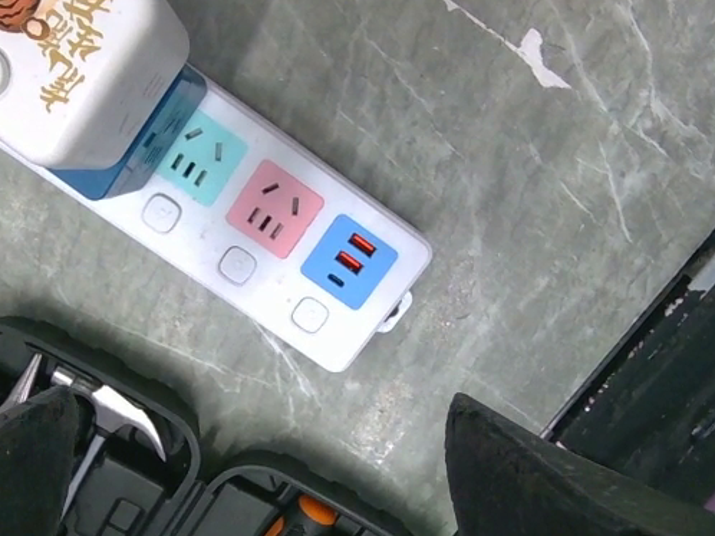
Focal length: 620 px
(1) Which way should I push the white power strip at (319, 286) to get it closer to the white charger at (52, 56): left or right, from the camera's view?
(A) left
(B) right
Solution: (A)
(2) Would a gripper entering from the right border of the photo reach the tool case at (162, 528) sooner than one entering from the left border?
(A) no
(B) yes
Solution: (A)
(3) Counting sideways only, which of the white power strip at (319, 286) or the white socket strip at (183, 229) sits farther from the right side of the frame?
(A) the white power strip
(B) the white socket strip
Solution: (B)
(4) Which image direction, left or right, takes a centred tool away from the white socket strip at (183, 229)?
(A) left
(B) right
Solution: (B)
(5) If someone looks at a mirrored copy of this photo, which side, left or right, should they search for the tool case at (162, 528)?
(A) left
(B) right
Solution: (B)
